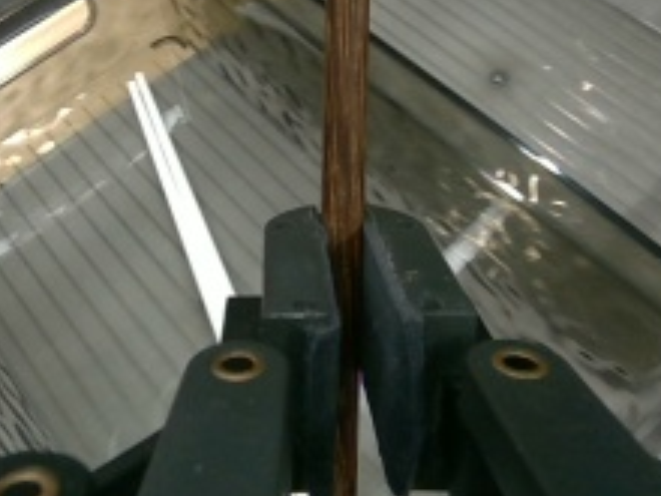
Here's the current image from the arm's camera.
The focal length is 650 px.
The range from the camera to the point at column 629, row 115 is 0.290m.
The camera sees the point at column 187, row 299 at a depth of 0.252m.
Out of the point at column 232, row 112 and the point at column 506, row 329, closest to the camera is the point at column 506, row 329.
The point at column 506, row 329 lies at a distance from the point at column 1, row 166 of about 0.224m.
